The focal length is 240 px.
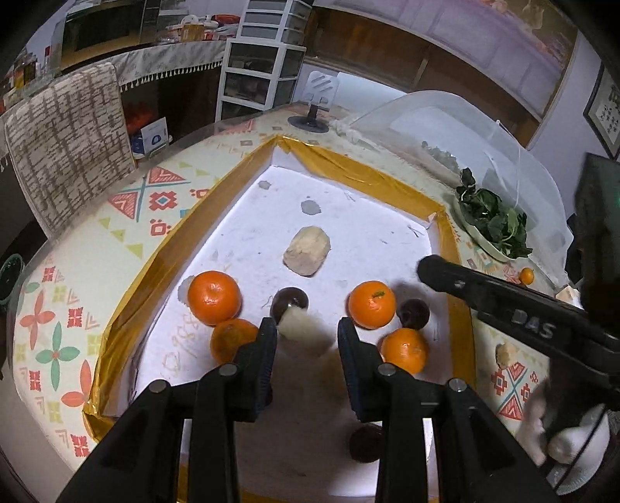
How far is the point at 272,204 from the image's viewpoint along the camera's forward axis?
0.23m

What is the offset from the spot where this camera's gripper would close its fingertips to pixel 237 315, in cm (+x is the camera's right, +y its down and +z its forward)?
(-4.9, 0.2, 2.7)

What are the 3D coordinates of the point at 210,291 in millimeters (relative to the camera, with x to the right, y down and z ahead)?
(-58, 17, 132)

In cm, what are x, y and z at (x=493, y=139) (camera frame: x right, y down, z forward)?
(45.7, -30.3, 39.2)

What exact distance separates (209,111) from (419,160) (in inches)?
54.97

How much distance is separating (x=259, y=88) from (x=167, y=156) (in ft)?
3.90

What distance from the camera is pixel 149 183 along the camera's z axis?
0.706 feet

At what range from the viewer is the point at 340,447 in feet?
0.39

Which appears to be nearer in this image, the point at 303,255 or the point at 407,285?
the point at 303,255

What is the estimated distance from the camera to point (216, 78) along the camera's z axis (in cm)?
105.1

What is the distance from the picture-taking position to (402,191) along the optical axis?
0.877 ft

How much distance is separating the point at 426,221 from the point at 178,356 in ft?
1.00

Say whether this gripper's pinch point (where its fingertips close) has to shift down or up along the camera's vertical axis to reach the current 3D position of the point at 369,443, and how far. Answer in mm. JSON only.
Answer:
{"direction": "down", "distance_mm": 73}

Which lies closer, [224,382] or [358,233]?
[224,382]

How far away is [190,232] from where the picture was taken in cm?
15.6

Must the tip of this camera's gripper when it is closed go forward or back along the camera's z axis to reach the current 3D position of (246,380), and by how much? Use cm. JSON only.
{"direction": "back", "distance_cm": 5.6}

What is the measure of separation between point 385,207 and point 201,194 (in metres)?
0.22

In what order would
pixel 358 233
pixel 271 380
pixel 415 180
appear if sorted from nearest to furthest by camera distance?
pixel 271 380, pixel 358 233, pixel 415 180

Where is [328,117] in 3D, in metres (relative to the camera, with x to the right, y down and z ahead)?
(0.046, -0.332, 0.471)

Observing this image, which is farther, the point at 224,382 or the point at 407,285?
the point at 407,285

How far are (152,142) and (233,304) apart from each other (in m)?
1.37

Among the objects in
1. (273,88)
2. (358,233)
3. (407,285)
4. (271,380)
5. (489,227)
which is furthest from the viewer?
(273,88)

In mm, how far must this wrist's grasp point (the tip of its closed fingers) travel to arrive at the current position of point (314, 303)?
50

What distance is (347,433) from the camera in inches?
4.94

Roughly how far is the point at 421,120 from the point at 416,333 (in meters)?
0.47

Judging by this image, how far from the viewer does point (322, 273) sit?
7.87 inches

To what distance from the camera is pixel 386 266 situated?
0.23m
